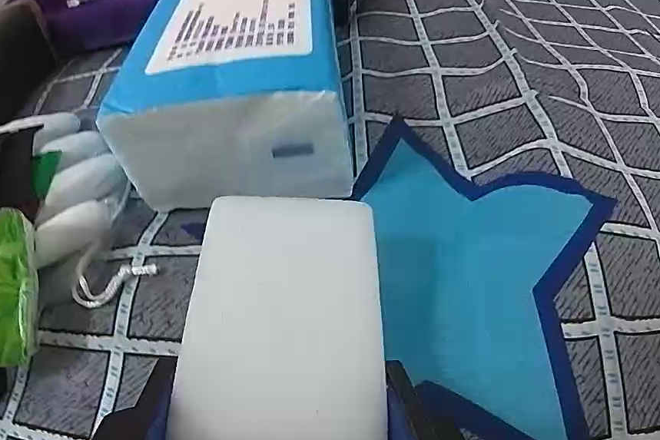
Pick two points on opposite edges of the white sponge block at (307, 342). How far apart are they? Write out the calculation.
Actual span ≈ 4.7 cm
Edges: (183, 338), (382, 345)
Span in the image = √((382 − 183)² + (345 − 338)²) = 199 px
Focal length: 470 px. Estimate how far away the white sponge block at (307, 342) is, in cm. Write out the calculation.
Depth = focal length × actual span ÷ span in the image = 470 × 4.7 ÷ 199 = 11.1 cm
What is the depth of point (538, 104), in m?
0.188
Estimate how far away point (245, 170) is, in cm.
17.7
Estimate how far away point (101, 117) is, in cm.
16.0
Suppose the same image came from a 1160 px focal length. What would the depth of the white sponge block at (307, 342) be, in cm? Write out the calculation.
Depth = focal length × actual span ÷ span in the image = 1160 × 4.7 ÷ 199 = 27.4 cm
